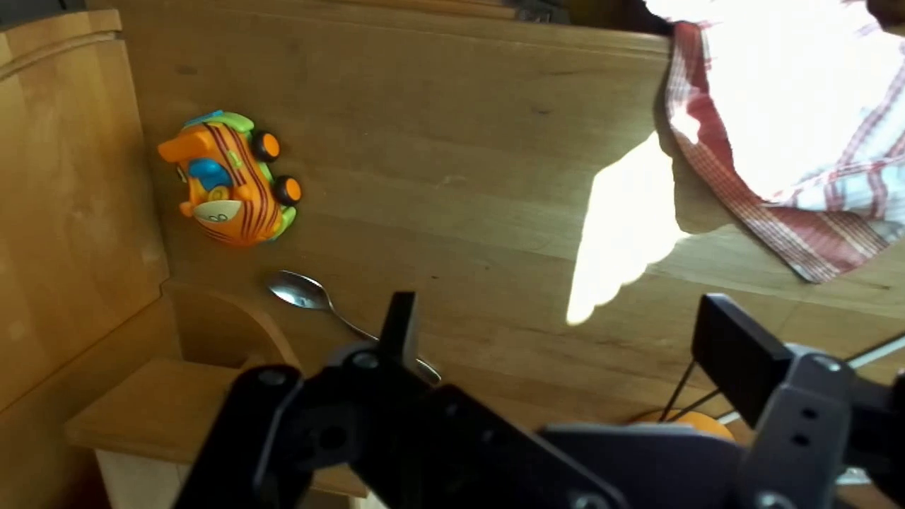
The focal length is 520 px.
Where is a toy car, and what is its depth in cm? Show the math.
Position in the image: (237, 184)
Edges: (200, 116), (261, 242)
Apparent size = √((261 − 200)² + (242 − 116)²) = 140 px
Real size ≈ 11.8 cm
Depth = focal length × real size / apparent size = 520 × 11.8 / 140 = 43.8 cm
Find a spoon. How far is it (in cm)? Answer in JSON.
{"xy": [301, 290], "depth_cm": 53.1}
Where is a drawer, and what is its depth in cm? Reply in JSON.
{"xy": [141, 406], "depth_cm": 36.0}
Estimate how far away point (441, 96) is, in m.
0.431
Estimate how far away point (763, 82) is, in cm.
37.0
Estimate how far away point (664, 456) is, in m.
0.089
